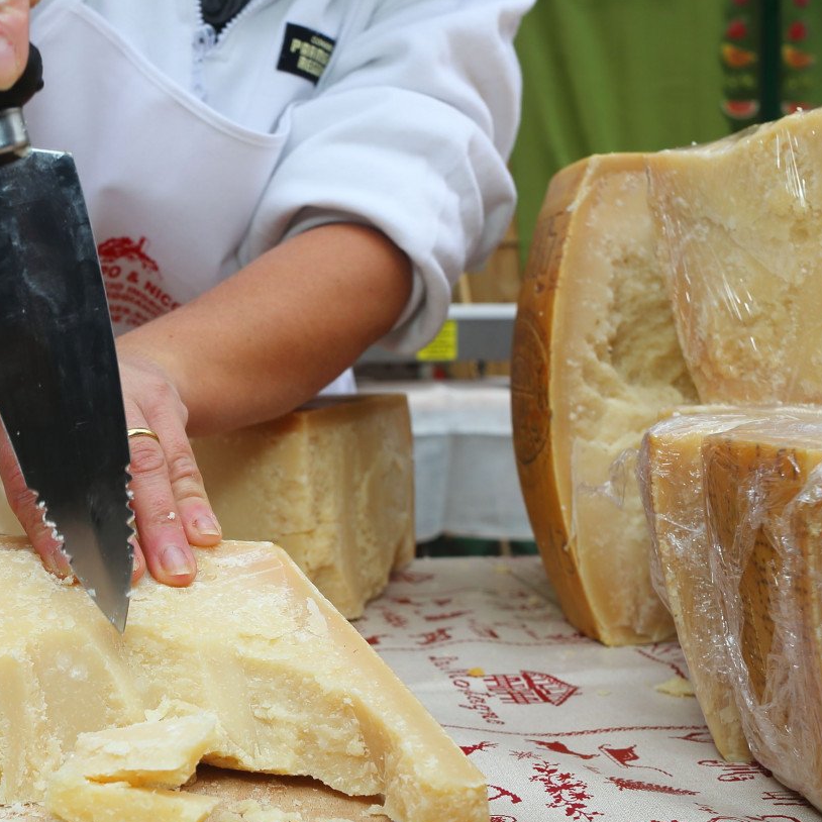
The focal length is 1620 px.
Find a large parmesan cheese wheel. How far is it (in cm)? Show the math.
Position in the image: (595, 392)
Edge pixels: (595, 160), (595, 636)
Size in pixels = 636 - 160 = 476 px
Actual size ≈ 23.3 cm
Distance = focal length * actual size / size in pixels = 1620 * 23.3 / 476 = 79.3 cm
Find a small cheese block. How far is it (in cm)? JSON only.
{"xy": [180, 663], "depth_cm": 60.8}
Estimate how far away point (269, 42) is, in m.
0.883
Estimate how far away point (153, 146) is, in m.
0.870
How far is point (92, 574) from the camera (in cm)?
60.9
